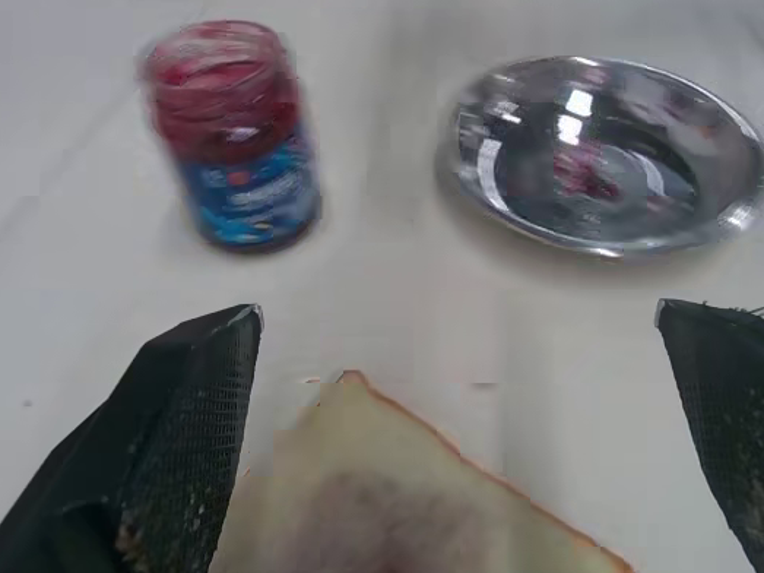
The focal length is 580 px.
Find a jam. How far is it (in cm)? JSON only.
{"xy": [219, 79], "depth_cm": 20.0}
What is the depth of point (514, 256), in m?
0.241
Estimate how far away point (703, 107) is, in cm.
26.4
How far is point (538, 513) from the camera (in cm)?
16.1
